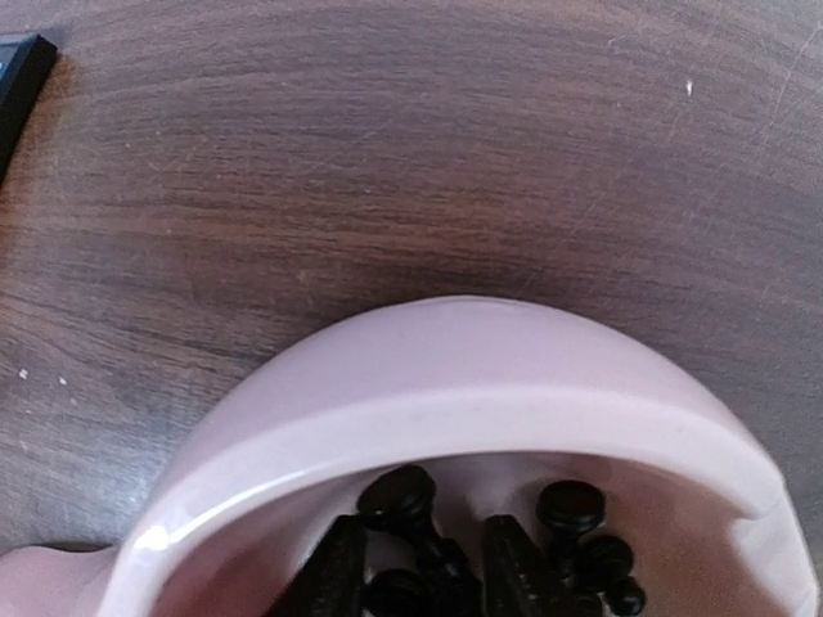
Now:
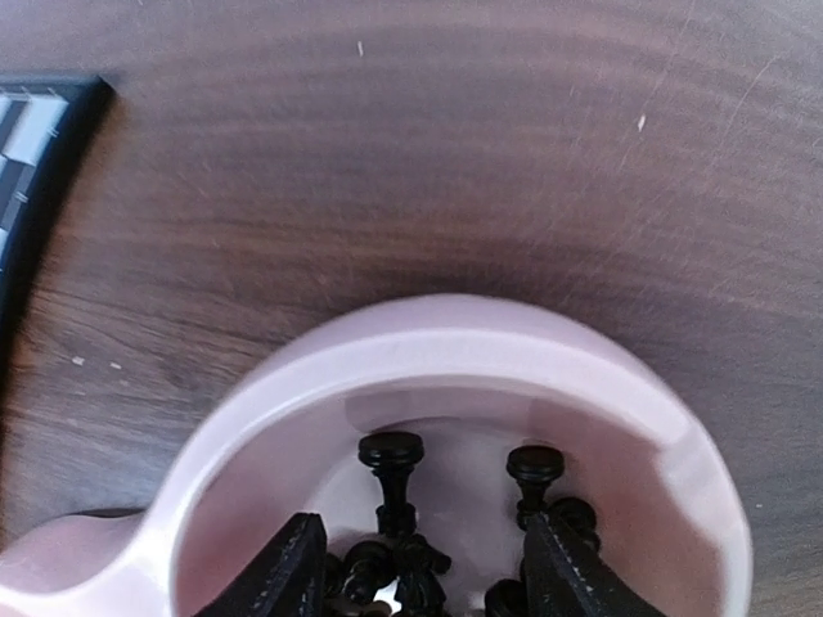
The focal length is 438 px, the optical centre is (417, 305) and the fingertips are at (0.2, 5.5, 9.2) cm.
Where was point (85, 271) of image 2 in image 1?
[23, 267]
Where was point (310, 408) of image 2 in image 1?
[297, 490]
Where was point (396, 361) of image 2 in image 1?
[421, 434]
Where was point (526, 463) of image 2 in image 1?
[561, 510]
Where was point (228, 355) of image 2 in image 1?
[188, 371]
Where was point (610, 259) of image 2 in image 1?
[658, 251]
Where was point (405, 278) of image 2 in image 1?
[410, 274]
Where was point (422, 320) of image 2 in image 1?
[454, 365]
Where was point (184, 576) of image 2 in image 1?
out of view
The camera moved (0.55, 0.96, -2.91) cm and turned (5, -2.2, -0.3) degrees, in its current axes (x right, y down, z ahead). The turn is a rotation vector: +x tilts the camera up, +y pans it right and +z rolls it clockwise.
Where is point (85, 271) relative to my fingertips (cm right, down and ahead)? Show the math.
In image 1: (23, 267)
Lens distortion: too large to triangulate
Estimated depth ≈ 14.0 cm
Right of the camera ≈ -13.3 cm
Down from the camera ≈ -1.4 cm
Offset = (right, down, depth) − fingertips = (-13.3, -1.4, 14.0) − (0.2, 5.5, 9.2) = (-13.5, -6.9, 4.8) cm
Between the fingers? no
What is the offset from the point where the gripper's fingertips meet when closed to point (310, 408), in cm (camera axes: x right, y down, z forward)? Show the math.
In image 1: (297, 490)
Lens distortion: large, but it has little effect on this depth
Corrected for the turn = (297, 490) rotated by (-5, 2.2, 0.3) degrees = (309, 534)
Parallax in y = 534 − 408 = 126 px
Pixels from centre = 534 − 305 = 229 px
Depth = (focal length × move down − pixels from centre × move ahead) / parallax = (438 × 0.96 − 229 × (-2.91)) / 126 = (420.48 − (-666.39)) / 126 = 1086.87 / 126 = 8.6 cm
Right of the camera = (x − centre x) × depth / focal length = (310 − 417) × 8.6 / 438 = -2.1 cm
Down from the camera = (y − centre y) × depth / focal length = (408 − 305) × 8.6 / 438 = 2.0 cm
Offset = (right, down, depth) − fingertips = (-2.1, 2.0, 8.6) − (0.2, 5.5, 9.2) = (-2.3, -3.5, -0.6) cm
Between the fingers? no
